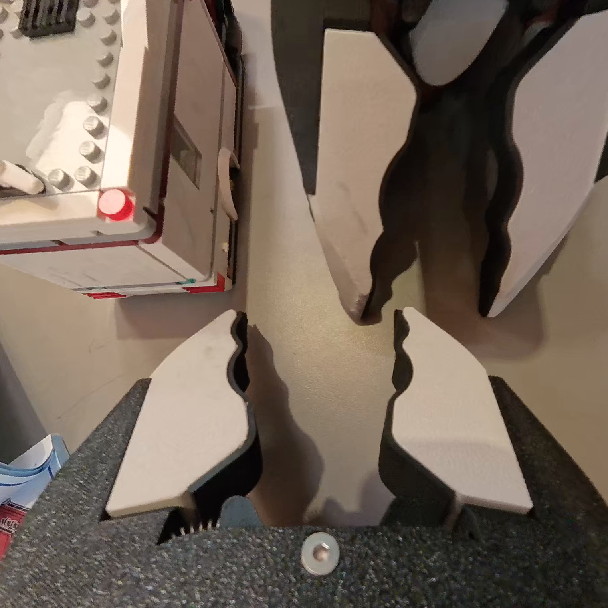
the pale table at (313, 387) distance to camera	140 millimetres
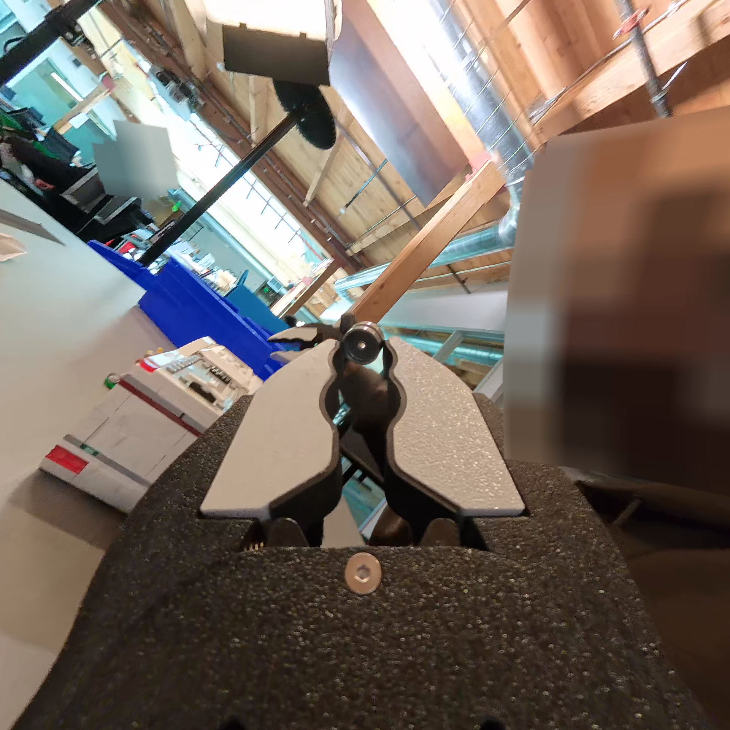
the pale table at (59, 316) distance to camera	294 millimetres
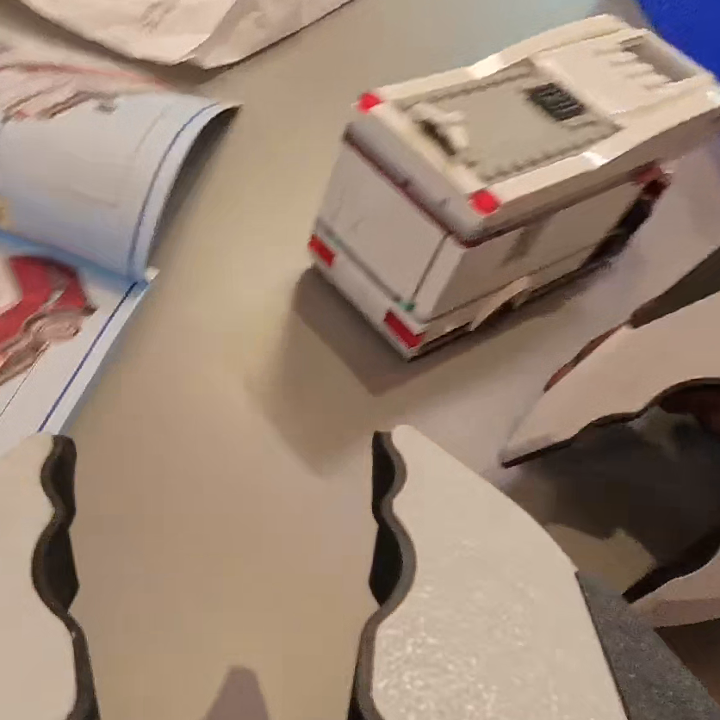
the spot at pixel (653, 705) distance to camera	75 millimetres
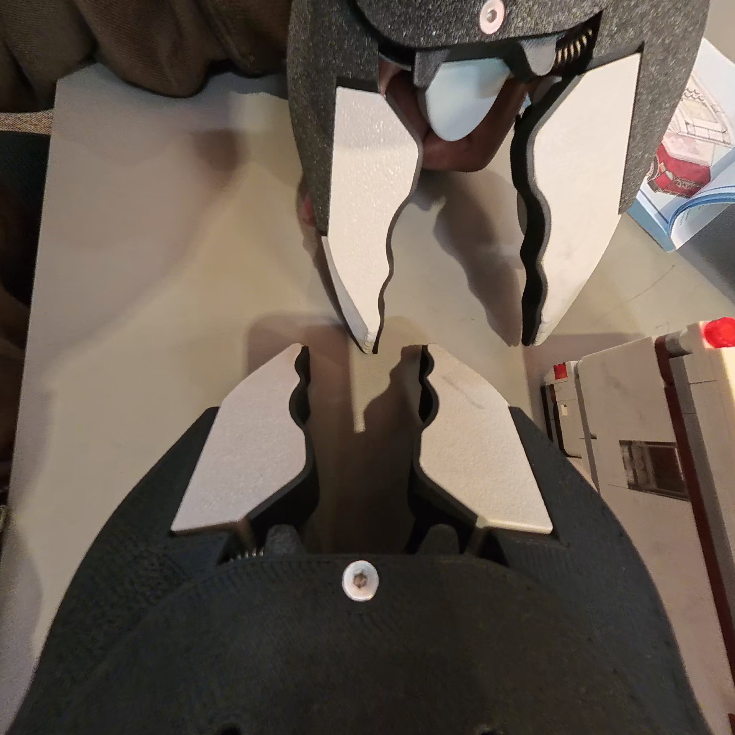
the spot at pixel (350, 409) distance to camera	143 millimetres
